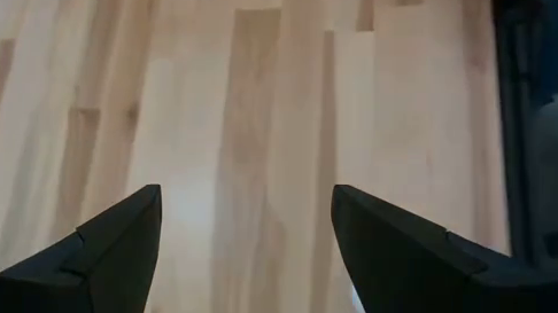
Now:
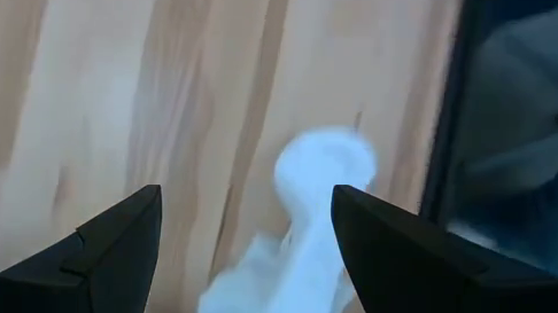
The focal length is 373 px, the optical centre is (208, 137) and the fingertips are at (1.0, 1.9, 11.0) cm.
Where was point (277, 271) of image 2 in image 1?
out of view
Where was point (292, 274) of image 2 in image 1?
out of view
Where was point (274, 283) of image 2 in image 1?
out of view
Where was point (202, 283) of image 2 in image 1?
out of view
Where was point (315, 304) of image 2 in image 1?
out of view
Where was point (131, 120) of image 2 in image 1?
[211, 253]
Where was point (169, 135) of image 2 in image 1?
[246, 265]
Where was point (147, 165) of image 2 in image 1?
[230, 297]
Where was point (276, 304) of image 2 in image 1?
out of view
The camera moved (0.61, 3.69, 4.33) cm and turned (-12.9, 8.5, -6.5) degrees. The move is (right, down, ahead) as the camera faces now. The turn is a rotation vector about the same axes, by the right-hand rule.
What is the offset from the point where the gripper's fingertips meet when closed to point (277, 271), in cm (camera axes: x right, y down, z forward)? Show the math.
In image 1: out of view, so can't triangulate
Estimated depth ≈ 24.3 cm
Right of the camera = (x - centre x) · depth / focal length = (277 - 208) · 24.3 / 373 = 4.5 cm
Down from the camera = (y - centre y) · depth / focal length = (271 - 137) · 24.3 / 373 = 8.7 cm
From the fingertips = (right, down, depth) - fingertips = (4.5, 8.7, 24.3) - (1.0, 1.9, 11.0) = (3.5, 6.8, 13.3) cm
If I closed now, would that point be between the fingertips? no
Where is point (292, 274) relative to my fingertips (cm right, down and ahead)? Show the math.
In image 1: out of view, so can't triangulate
Estimated depth ≈ 23.4 cm
Right of the camera = (x - centre x) · depth / focal length = (292 - 208) · 23.4 / 373 = 5.3 cm
Down from the camera = (y - centre y) · depth / focal length = (274 - 137) · 23.4 / 373 = 8.6 cm
From the fingertips = (right, down, depth) - fingertips = (5.3, 8.6, 23.4) - (1.0, 1.9, 11.0) = (4.3, 6.7, 12.4) cm
If I closed now, would that point be between the fingertips? no
